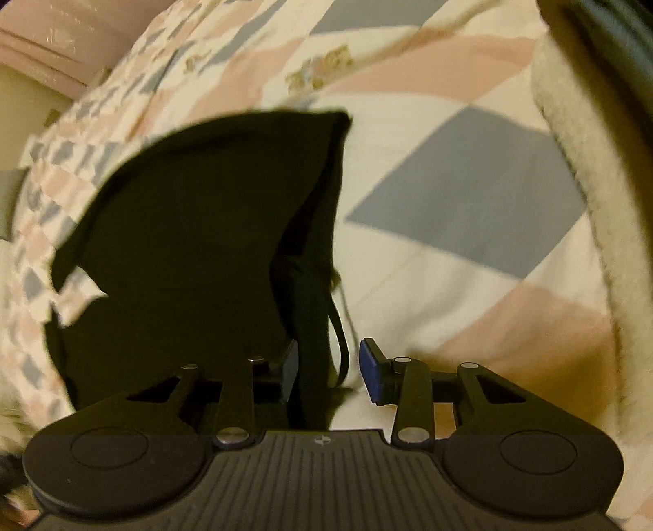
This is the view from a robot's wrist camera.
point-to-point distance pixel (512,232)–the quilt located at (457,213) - 4.1 centimetres
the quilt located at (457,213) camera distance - 19.1 centimetres
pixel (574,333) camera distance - 14.5 centimetres
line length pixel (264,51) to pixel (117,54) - 187.5 centimetres
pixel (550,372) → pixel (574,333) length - 3.0 centimetres
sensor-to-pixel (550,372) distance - 14.9 centimetres
